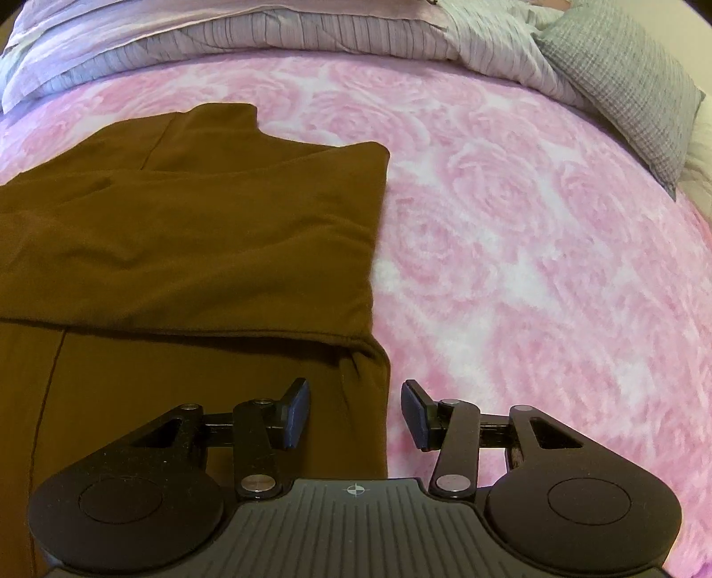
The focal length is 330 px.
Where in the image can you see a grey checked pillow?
(623,84)

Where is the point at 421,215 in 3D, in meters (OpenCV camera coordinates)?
(0.055, -0.072, 0.242)

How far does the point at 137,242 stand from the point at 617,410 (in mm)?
361

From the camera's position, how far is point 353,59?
14.98 inches

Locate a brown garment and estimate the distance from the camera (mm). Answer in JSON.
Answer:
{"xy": [187, 231], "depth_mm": 192}

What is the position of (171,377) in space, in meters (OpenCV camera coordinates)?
(-0.094, 0.036, 0.156)

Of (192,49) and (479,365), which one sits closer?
(479,365)

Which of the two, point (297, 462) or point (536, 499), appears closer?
point (536, 499)

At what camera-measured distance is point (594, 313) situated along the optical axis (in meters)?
0.220

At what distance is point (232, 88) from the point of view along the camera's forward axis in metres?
0.317

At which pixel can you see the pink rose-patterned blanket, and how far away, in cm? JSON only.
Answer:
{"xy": [511, 248], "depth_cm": 24.0}

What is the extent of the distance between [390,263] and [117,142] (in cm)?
30.4

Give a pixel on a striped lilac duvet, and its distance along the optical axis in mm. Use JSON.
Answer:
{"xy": [276, 31], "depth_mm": 338}

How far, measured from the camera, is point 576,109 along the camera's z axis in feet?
1.440

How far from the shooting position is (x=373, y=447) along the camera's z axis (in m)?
0.154

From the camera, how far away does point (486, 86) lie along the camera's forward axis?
0.404 meters

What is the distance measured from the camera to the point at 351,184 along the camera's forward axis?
0.213 metres

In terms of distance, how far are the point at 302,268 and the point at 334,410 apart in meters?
0.079

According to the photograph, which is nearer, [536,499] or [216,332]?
[536,499]

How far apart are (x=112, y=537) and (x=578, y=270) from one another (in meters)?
0.325

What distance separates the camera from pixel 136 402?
151mm
